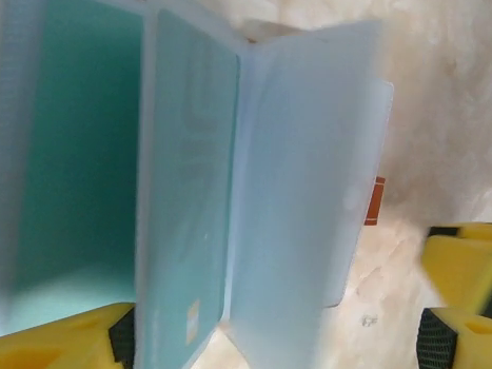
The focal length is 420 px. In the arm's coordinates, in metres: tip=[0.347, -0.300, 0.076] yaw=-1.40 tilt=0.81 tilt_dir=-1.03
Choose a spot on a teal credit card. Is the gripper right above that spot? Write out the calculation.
Teal credit card: at (75, 259)
Going straight down, the gripper lands at: (197, 276)
Gap right in the image ≈ -0.027 m
Gap up in the image ≈ 0.008 m
Image right, in the arm's axes = (cos(yaw), sin(yaw)) = (cos(-1.40), sin(-1.40)) = (0.170, -0.985)
Image up, in the arm's axes = (-sin(yaw), cos(yaw)) = (0.985, 0.170)
Move = gap right × image right + gap up × image up = -0.027 × (0.170, -0.985) + 0.008 × (0.985, 0.170) = (0.003, 0.028) m
New position = tip + move = (0.347, -0.300) + (0.003, 0.028) = (0.350, -0.272) m
Distance to move = √(0.003² + 0.028²) = 0.028 m
Lined up (within 0.02 m)? 0.028 ≥ 0.02, so no
